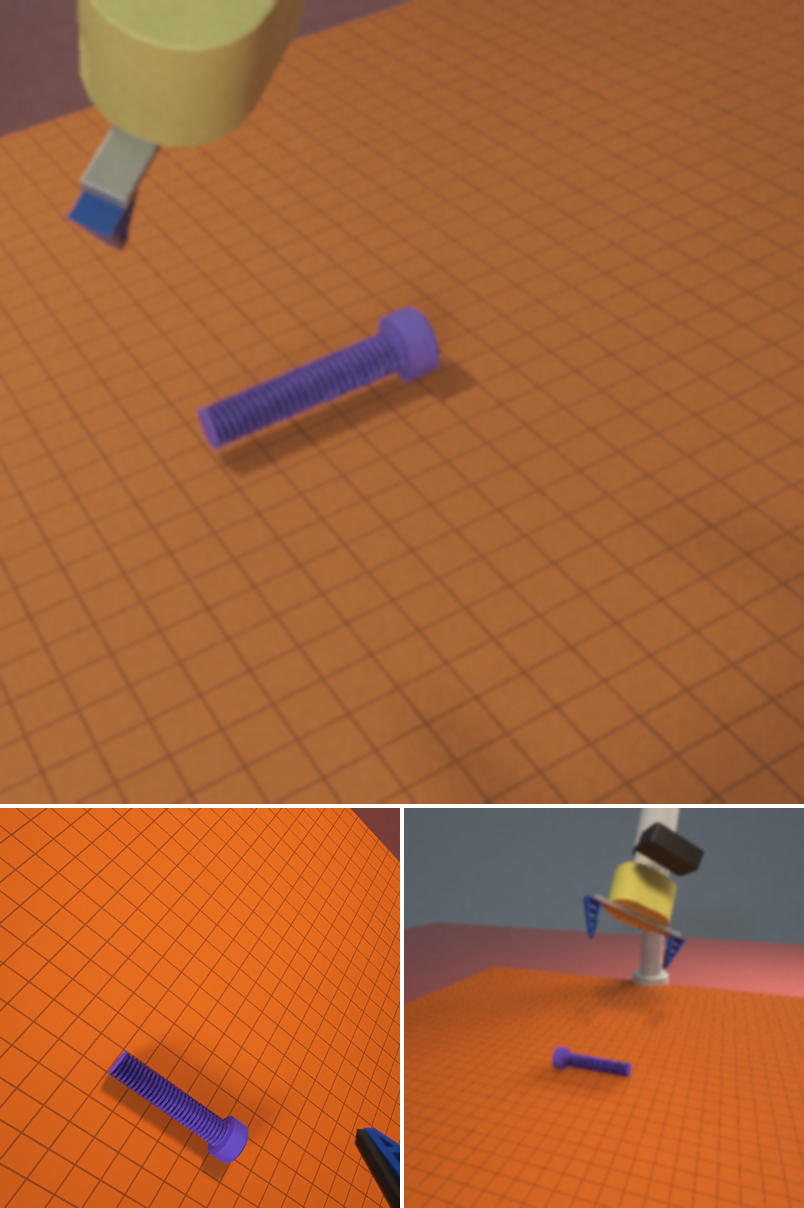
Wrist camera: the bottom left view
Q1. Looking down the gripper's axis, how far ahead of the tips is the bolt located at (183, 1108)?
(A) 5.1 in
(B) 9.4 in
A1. (A)

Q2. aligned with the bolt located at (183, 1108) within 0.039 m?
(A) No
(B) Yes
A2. (A)

